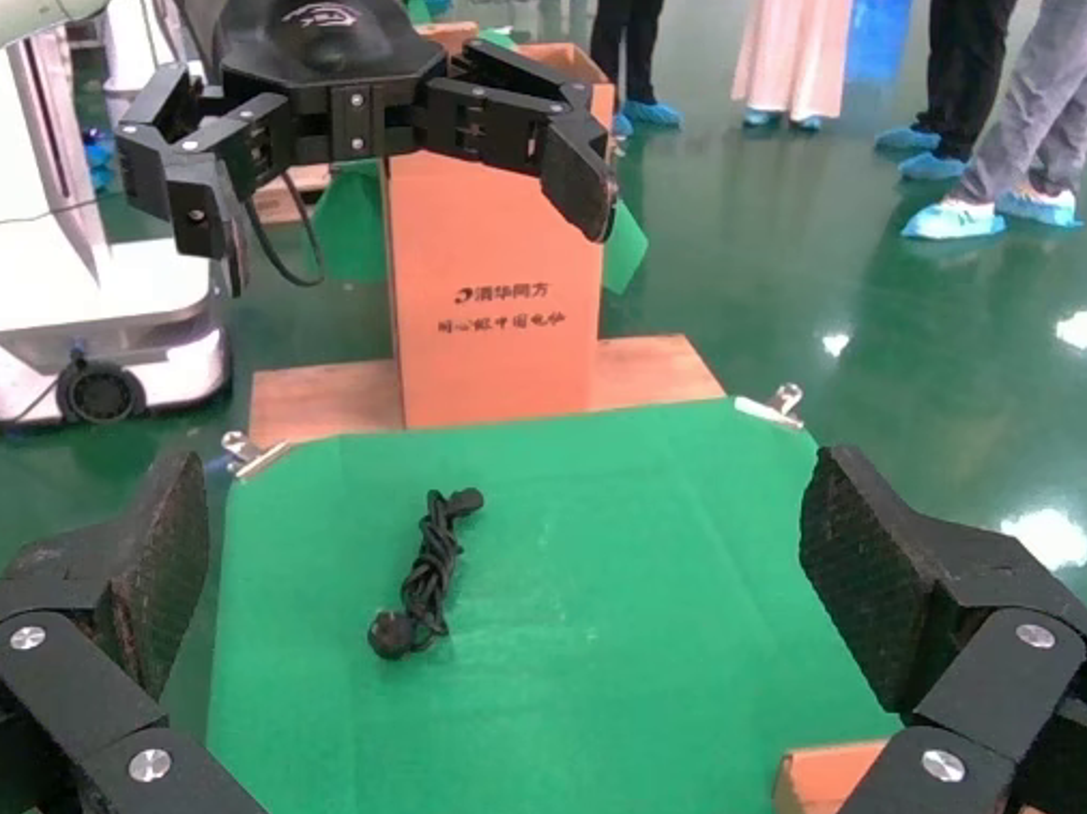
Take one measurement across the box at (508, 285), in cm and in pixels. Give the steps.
Physical span: about 41.8 cm
Opposite edges: (392, 291), (600, 282)
Apparent span = sqrt((600 - 392)^2 + (291 - 282)^2) = 208 px
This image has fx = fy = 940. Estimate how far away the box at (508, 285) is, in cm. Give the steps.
Depth = focal length * physical span / apparent span = 940 * 41.8 / 208 = 188.9 cm
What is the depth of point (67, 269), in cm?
219.2
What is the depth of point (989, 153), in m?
3.100
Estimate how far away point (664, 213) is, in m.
3.398
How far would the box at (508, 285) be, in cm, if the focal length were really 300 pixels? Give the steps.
Depth = focal length * physical span / apparent span = 300 * 41.8 / 208 = 60.3 cm
